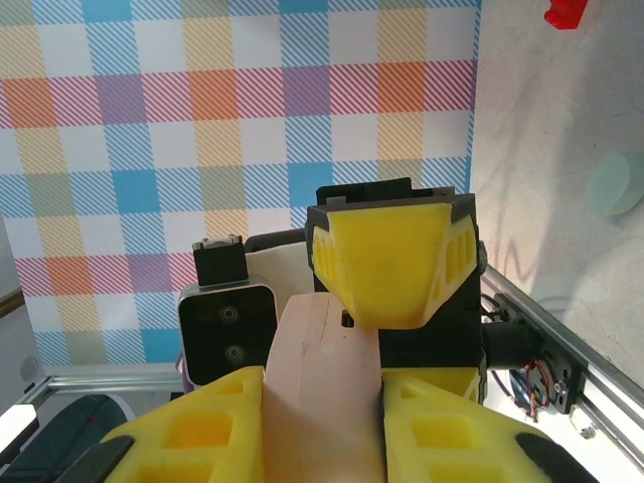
Q1. How far is the spot at pixel column 302, row 50 to the case at column 322, row 363? (Unit: centimeters) Reply in plain English.
A1. 73.1 cm or so.

Q2. In terms of distance to the camera, which is greater: the case at column 322, row 363 or the spot at pixel column 532, row 341? Reply in plain English.
A2. The spot at pixel column 532, row 341.

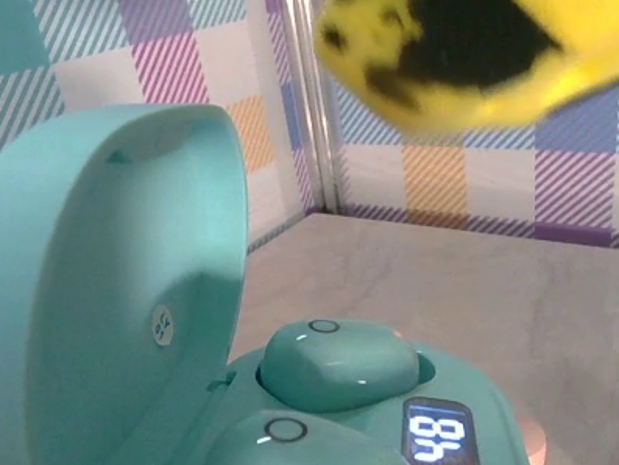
Q3. How far is the spot at pixel column 120, row 273 to the spot at pixel column 325, row 448? (Unit: centimeters) Reply in plain English.
A3. 2.8 cm or so.

Q4. In terms of distance to the camera, which is greater: the spot at pixel column 395, row 289 or the spot at pixel column 320, row 142? Reply in plain English.
A4. The spot at pixel column 320, row 142.

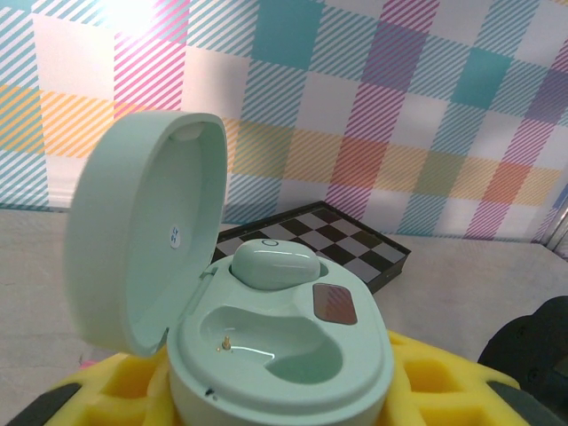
Q5. How far is the spot at pixel column 125, row 388 to the open charging case at column 284, row 351? (Unit: centimeters) Reply in plain English.
A5. 3.3 cm or so.

Q6. In terms of distance to the camera, which is greater: the open charging case at column 284, row 351 or the spot at pixel column 130, row 21? Reply in plain English.
A6. The spot at pixel column 130, row 21.

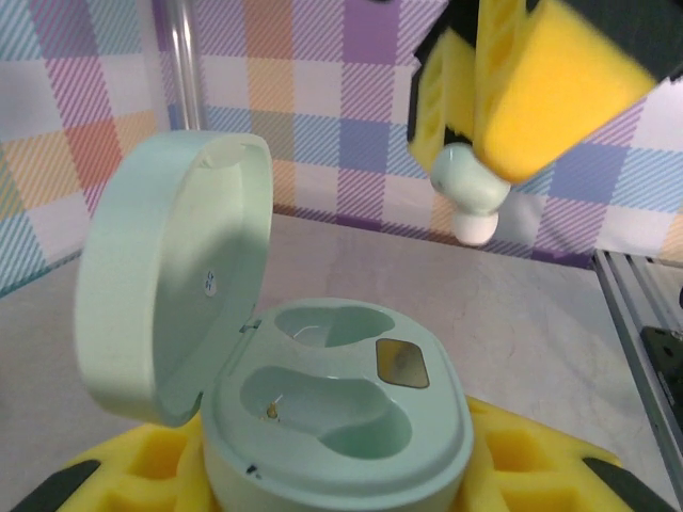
Q7. How far is the spot at pixel column 192, row 427 to the mint-green charging case at column 336, row 427? (Unit: centimeters) Reply in plain English.
A7. 2.6 cm or so.

Q8. In terms of distance to the camera, which is greater: the mint-green charging case at column 336, row 427 or the spot at pixel column 495, row 399? Reply in plain English.
A8. The spot at pixel column 495, row 399.

